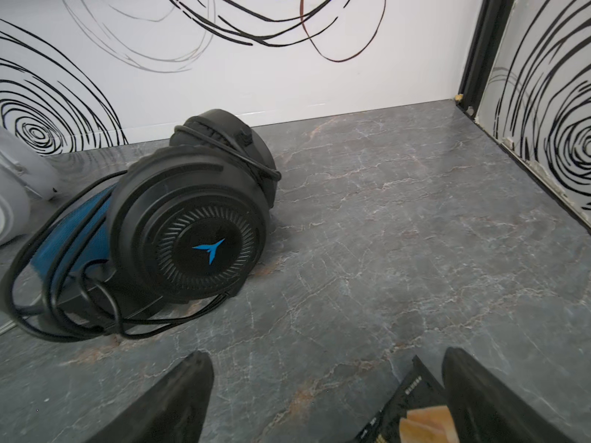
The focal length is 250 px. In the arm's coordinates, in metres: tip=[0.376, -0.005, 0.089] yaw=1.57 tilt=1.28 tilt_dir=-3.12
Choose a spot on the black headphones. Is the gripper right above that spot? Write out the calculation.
Black headphones: at (163, 240)
Spot straight below the gripper: (334, 411)
Error right in the image ≈ -0.093 m
Error up in the image ≈ 0.063 m
Image right, in the arm's axes = (cos(yaw), sin(yaw)) = (cos(1.57), sin(1.57)) = (0.001, 1.000)
Image up, in the arm's axes = (-sin(yaw), cos(yaw)) = (-1.000, 0.001)
Move = error right · image right + error up · image up = -0.093 · (0.001, 1.000) + 0.063 · (-1.000, 0.001) = (-0.063, -0.093) m
New position = tip + move = (0.376, -0.005) + (-0.063, -0.093) = (0.313, -0.098) m
Length of the move = √((-0.063)² + (-0.093)²) = 0.112 m
Lined up (within 0.02 m)? 0.112 ≥ 0.02, so no
